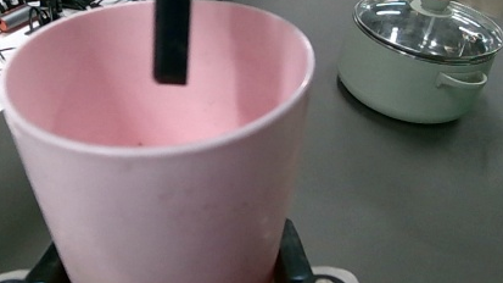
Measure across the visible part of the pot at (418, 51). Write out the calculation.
Real span ≈ 21.9 cm
Edge pixels: (351, 25), (484, 83)
Apparent span = √((484 − 351)² + (83 − 25)²) = 145 px
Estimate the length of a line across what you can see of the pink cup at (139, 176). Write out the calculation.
Real span ≈ 6.0 cm
Edge pixels: (21, 157), (289, 201)
Apparent span = √((289 − 21)² + (201 − 157)²) = 272 px
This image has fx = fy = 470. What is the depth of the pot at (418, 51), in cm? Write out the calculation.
Distance from the camera = focal length × real span / apparent span = 470 × 21.9 / 145 = 71.0 cm
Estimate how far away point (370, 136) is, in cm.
76.1
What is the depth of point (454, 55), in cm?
70.4
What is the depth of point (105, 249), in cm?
9.6
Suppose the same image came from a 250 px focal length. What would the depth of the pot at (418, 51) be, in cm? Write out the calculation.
Distance from the camera = focal length × real span / apparent span = 250 × 21.9 / 145 = 37.8 cm
